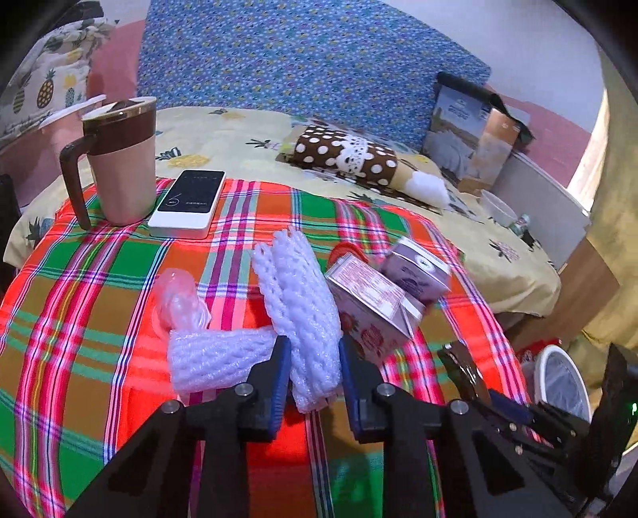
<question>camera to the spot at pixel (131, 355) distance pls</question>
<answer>Estimated at 0.129 meters.</answer>
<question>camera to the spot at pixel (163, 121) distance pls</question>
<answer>Estimated at 0.698 meters.</answer>
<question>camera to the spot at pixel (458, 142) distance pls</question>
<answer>Estimated at 0.922 meters.</answer>
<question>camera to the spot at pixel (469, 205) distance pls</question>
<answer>Estimated at 0.897 meters.</answer>
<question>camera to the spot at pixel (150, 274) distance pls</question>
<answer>Estimated at 0.176 meters.</answer>
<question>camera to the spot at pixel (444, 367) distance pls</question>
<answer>Estimated at 0.191 meters.</answer>
